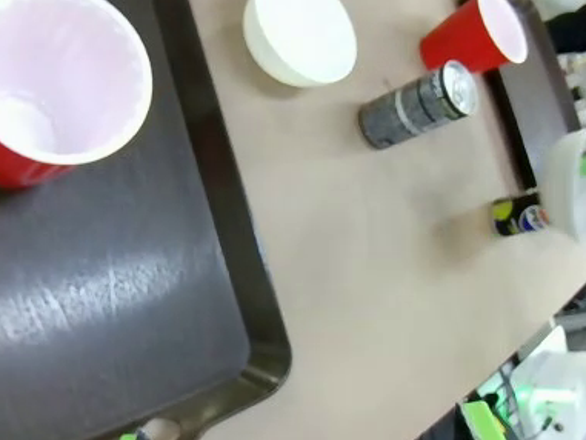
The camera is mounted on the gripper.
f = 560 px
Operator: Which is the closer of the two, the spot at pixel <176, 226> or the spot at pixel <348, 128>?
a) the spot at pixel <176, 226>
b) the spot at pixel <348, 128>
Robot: a
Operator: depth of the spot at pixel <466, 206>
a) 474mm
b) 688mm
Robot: b
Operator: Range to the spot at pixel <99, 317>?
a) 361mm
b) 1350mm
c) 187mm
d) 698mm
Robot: a
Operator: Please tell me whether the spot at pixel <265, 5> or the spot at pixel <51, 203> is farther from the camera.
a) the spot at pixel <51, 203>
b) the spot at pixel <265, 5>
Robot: b
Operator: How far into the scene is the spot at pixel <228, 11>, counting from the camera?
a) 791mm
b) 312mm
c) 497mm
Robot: c
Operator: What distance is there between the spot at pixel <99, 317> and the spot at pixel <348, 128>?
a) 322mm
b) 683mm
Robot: a
